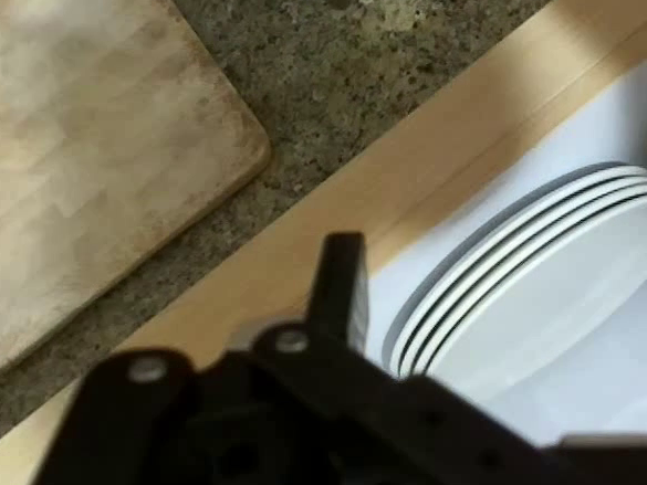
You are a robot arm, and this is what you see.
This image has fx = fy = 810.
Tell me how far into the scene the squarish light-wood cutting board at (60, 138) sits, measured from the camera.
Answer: Around 84.4cm.
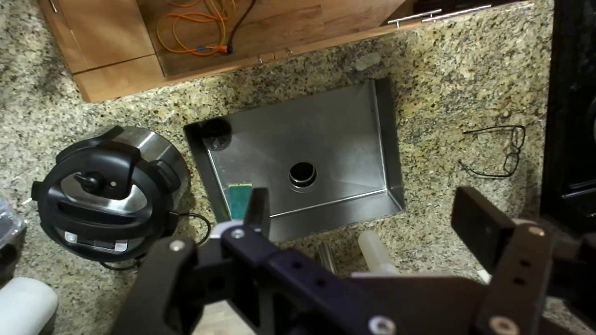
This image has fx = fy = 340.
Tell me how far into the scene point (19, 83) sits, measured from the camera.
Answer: Around 72.8cm.
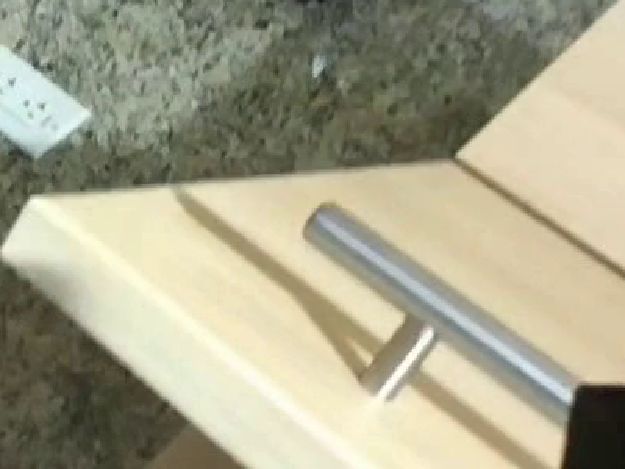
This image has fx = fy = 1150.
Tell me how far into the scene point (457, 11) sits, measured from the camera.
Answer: Around 112.7cm.
